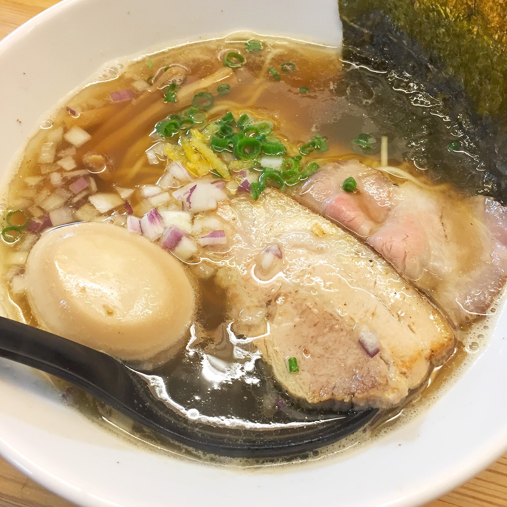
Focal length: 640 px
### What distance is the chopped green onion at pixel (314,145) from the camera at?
Its depth is about 9.2 inches.

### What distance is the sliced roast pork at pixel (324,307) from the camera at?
Its depth is about 7.6 inches.

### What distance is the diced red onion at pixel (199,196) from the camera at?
Its depth is about 8.5 inches.

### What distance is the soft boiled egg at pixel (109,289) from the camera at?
Its depth is about 7.3 inches.

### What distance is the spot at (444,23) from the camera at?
Its depth is about 8.9 inches.

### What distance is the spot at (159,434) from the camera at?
Its depth is about 7.0 inches.

